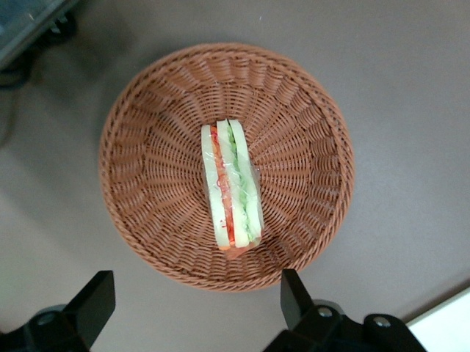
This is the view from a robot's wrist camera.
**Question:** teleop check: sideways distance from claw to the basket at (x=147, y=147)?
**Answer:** The left/right gap between the gripper fingers and the basket measures 0.102 m left.

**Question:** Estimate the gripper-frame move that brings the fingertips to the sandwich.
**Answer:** The move that takes the tool tip to the sandwich, in its own frame, is 0.009 m right, 0.023 m up and 0.128 m forward.

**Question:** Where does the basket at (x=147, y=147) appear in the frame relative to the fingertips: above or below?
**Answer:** The basket at (x=147, y=147) appears above the fingertips in the frame.

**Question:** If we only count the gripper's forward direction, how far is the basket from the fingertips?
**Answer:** Along the tool axis, the basket sits beyond the tool tip by 0.216 m.

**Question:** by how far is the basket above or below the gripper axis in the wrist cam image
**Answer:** In the eye-in-hand camera, the up/down gap between the gripper's aim and the basket is 0.060 m up.

